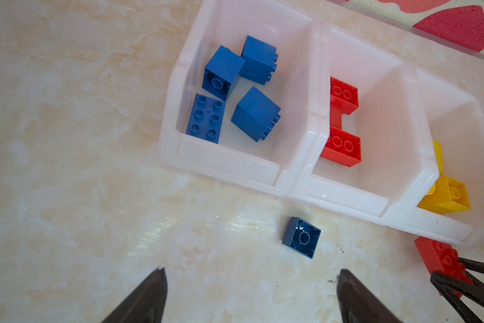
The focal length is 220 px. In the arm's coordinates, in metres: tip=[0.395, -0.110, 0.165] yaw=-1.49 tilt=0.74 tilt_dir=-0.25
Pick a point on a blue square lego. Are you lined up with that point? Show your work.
Blue square lego: at (224, 65)
Where the gripper would land if it went straight down: (213, 238)
Error right in the image ≈ 0.002 m
Error up in the image ≈ 0.173 m
Image right, in the arm's axes = (cos(yaw), sin(yaw)) = (cos(-1.49), sin(-1.49)) = (0.081, -0.997)
Image up, in the arm's axes = (-sin(yaw), cos(yaw)) = (0.997, 0.081)
Move = error right * image right + error up * image up = 0.002 * (0.081, -0.997) + 0.173 * (0.997, 0.081) = (0.173, 0.012) m
New position = tip + move = (0.395, -0.110) + (0.173, 0.012) = (0.568, -0.098) m
Distance to move = sqrt(0.173^2 + 0.012^2) = 0.173 m
Lined up (within 0.02 m)? 0.173 >= 0.02, so no
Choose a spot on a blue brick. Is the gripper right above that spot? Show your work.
Blue brick: at (207, 109)
Where the gripper would land if it went straight down: (213, 238)
Error right in the image ≈ -0.014 m
Error up in the image ≈ 0.125 m
Image right, in the arm's axes = (cos(yaw), sin(yaw)) = (cos(-1.49), sin(-1.49)) = (0.081, -0.997)
Image up, in the arm's axes = (-sin(yaw), cos(yaw)) = (0.997, 0.081)
Move = error right * image right + error up * image up = -0.014 * (0.081, -0.997) + 0.125 * (0.997, 0.081) = (0.123, 0.024) m
New position = tip + move = (0.395, -0.110) + (0.123, 0.024) = (0.518, -0.086) m
Distance to move = sqrt(0.123^2 + 0.024^2) = 0.125 m
Lined up (within 0.02 m)? 0.125 >= 0.02, so no
